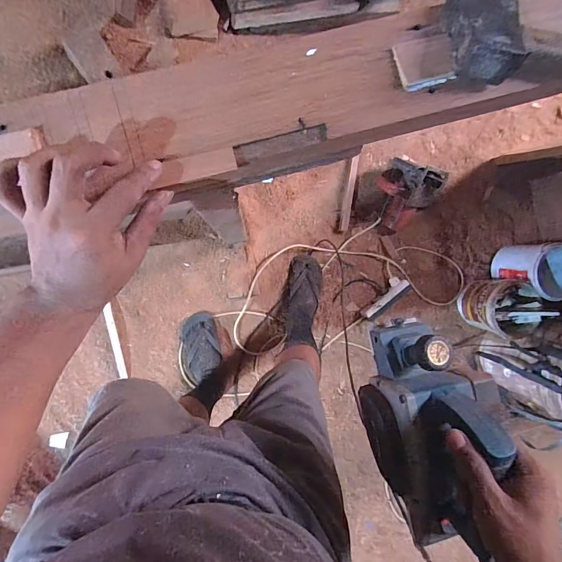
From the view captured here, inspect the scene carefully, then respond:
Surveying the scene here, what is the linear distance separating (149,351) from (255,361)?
0.34 metres

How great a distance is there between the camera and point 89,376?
1.17 meters

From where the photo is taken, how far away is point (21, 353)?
0.29 meters

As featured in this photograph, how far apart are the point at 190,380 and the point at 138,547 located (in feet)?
3.05

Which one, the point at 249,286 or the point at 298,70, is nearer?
the point at 298,70

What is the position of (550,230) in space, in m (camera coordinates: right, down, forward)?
(0.897, -0.167, 1.241)

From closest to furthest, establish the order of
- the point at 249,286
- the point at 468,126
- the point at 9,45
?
the point at 9,45 < the point at 249,286 < the point at 468,126

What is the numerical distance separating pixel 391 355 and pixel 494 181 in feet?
3.37

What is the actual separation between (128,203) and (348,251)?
1005 mm

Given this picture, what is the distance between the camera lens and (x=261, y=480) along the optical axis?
0.42 meters

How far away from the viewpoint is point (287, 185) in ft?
3.77

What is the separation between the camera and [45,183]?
0.28 m

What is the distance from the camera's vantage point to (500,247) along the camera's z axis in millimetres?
1280

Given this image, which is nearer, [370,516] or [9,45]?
[9,45]

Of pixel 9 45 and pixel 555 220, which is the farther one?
pixel 555 220

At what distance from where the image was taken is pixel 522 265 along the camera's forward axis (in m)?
1.20

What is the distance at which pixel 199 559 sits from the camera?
26.5cm

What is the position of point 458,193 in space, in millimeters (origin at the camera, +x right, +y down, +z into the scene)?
(584, -288, 1228)

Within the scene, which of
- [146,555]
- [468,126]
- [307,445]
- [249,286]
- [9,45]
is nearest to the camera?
[146,555]

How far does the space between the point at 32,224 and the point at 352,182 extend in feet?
3.47

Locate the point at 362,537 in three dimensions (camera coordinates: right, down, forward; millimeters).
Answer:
(298, 933, 1358)

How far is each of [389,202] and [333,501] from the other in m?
0.93

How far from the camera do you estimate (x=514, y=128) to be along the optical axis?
51.47 inches
